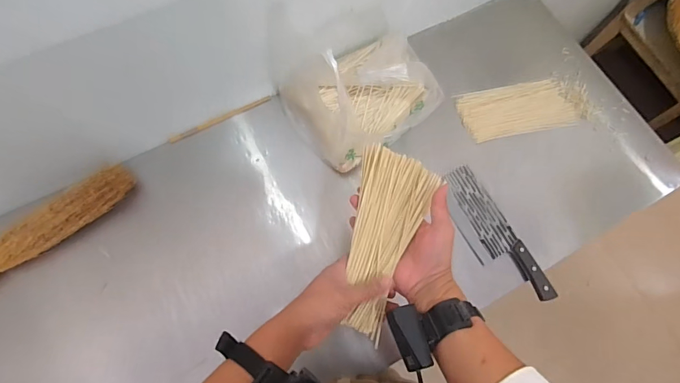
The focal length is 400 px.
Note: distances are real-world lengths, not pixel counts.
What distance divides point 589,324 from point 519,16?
4.024ft

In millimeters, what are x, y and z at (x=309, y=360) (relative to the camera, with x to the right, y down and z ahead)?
(-68, 370, 876)

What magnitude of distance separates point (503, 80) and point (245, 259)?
0.865 m

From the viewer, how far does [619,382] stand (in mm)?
1518

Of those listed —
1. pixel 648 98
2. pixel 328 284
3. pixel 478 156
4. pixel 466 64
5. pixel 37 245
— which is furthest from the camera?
pixel 648 98

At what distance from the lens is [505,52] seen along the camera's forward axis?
1099 mm

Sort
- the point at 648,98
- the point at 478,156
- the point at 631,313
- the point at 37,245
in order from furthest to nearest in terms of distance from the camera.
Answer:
the point at 648,98 → the point at 631,313 → the point at 478,156 → the point at 37,245

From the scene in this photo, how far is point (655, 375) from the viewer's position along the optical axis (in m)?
1.474

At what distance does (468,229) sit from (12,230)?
83.2 cm

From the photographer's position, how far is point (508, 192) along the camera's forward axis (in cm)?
93.9

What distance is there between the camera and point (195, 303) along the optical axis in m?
0.733

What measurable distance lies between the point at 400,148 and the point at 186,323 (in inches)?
23.49

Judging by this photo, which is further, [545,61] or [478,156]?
[545,61]

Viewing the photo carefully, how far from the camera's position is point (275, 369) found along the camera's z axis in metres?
0.429

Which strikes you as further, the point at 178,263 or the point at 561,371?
the point at 561,371

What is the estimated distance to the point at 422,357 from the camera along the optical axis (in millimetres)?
437

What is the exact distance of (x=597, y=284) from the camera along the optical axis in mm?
1579

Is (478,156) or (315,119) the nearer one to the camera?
(315,119)

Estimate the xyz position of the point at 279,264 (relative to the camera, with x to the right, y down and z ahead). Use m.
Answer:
(-0.114, 0.138, 0.760)

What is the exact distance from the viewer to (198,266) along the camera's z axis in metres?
0.757

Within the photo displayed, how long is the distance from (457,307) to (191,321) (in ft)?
1.617

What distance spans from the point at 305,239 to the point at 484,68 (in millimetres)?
717

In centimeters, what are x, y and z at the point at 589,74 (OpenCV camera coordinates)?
(58.4, -27.3, 93.6)
